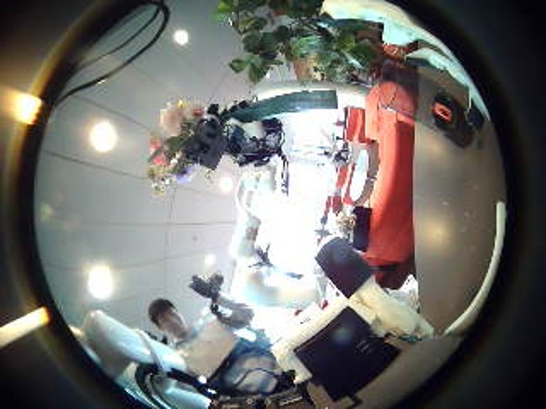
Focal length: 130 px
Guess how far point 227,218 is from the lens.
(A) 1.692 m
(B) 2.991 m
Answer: (B) 2.991 m
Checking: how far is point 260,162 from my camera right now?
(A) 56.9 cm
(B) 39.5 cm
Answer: (B) 39.5 cm
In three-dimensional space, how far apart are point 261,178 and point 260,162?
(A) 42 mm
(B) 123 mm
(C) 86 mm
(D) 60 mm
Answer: (C) 86 mm
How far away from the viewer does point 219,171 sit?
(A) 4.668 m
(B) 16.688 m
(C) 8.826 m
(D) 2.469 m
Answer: (D) 2.469 m
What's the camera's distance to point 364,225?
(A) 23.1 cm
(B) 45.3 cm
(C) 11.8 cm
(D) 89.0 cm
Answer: (D) 89.0 cm
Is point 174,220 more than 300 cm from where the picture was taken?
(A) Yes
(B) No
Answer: (B) No
